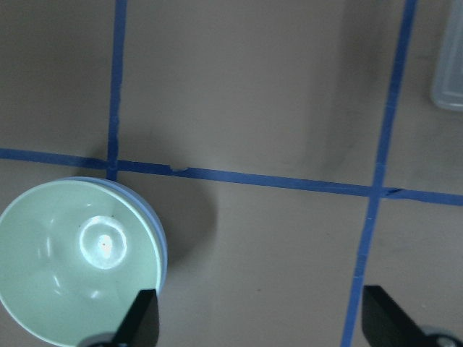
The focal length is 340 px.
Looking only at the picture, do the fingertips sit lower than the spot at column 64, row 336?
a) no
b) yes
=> a
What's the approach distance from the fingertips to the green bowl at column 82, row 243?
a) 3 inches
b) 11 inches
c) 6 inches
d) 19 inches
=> c
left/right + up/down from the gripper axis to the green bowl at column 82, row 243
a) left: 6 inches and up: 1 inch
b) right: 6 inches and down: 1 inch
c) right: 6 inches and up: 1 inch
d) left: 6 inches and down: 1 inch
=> d
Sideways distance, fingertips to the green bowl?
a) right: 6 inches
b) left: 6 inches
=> b
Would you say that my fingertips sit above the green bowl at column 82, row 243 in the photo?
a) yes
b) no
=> b
